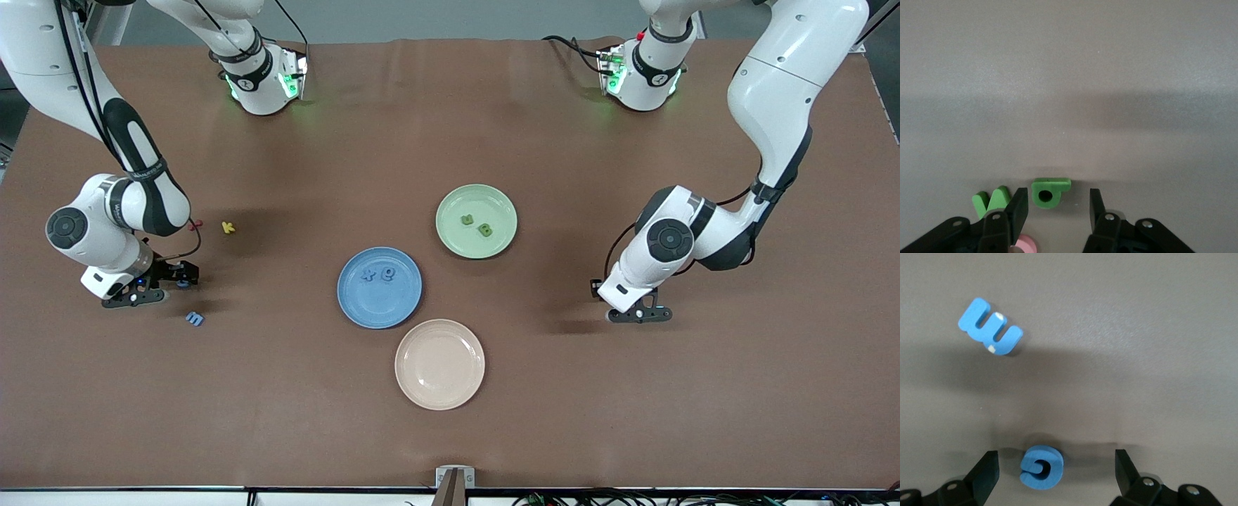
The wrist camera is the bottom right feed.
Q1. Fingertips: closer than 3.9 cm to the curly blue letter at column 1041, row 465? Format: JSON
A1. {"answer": true}

